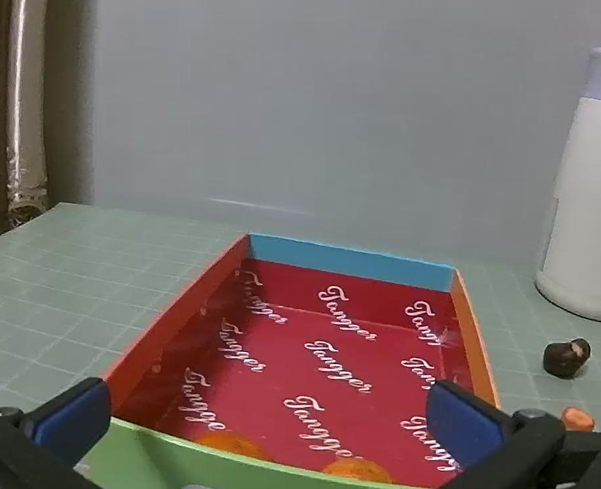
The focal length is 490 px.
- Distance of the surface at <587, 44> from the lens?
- around 49.2 centimetres
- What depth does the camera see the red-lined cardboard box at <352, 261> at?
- around 37.4 centimetres
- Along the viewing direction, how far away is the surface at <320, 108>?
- around 58.1 centimetres
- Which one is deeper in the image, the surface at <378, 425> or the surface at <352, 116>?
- the surface at <352, 116>
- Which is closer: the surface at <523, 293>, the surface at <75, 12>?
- the surface at <523, 293>
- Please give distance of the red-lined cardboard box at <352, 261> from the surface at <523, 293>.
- around 22.9 centimetres
